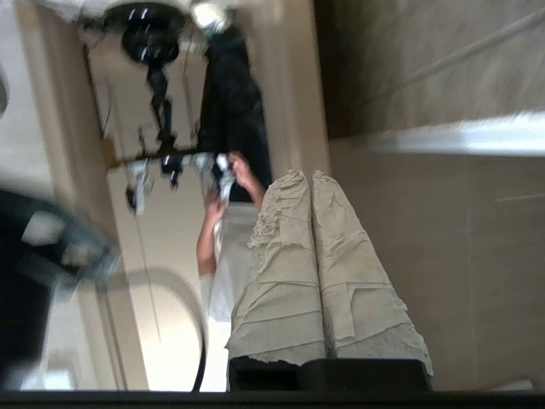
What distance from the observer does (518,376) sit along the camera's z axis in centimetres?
130.0

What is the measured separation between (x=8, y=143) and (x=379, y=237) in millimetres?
1232

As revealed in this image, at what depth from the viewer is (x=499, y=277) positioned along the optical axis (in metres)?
1.240

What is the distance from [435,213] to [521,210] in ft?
0.951

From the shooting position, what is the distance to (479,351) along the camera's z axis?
1.285 m

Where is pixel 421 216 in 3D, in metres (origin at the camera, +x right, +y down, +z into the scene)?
(0.490, 0.038, 1.201)

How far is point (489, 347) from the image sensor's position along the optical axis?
1.283 m

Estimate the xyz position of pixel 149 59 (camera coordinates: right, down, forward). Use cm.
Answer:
(-43.9, -51.7, 130.7)

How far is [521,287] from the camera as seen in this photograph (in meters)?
1.246

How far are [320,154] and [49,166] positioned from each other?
93.5cm

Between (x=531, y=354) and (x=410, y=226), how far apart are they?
2.179 ft

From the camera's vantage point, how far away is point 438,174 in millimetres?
1178

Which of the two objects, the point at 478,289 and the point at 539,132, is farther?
the point at 478,289

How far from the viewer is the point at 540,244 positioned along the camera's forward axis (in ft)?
3.995

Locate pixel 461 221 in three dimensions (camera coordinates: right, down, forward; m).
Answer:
(0.627, 0.057, 1.205)

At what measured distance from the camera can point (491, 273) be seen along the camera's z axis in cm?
123.7

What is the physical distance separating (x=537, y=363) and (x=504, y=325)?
0.658ft

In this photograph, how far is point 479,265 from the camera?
4.043 ft

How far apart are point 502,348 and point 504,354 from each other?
0.024 m
